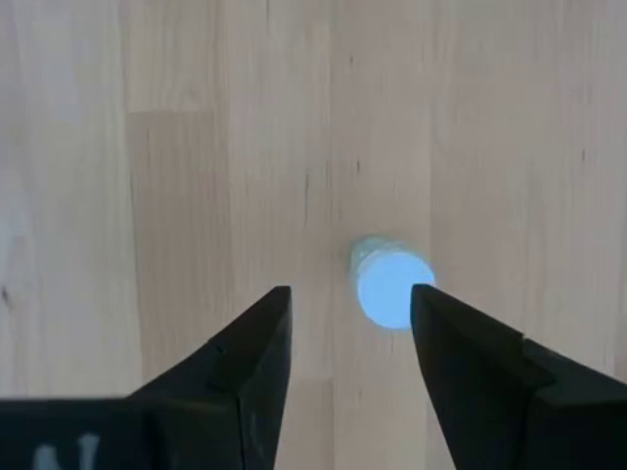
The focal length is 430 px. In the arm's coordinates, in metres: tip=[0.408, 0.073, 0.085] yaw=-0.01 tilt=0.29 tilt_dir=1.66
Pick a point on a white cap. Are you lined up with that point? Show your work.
White cap: pixel (393, 287)
Going straight down, the gripper lands at: (351, 281)
Offset right in the picture ≈ 0.014 m
Offset up in the picture ≈ -0.002 m
Picture right, in the arm's axes = (cos(yaw), sin(yaw)) = (cos(-0.01), sin(-0.01)) = (1.000, -0.010)
Picture up, in the arm's axes = (-sin(yaw), cos(yaw)) = (0.010, 1.000)
Move = offset right * picture right + offset up * picture up = 0.014 * (1.000, -0.010) + (-0.002) * (0.010, 1.000) = (0.014, -0.002) m
Target = tip + move = (0.408, 0.073) + (0.014, -0.002) = (0.422, 0.071) m
Length of the move = sqrt(0.014^2 + (-0.002)^2) = 0.014 m
Lined up (within 0.02 m)? 0.014 < 0.02, so yes
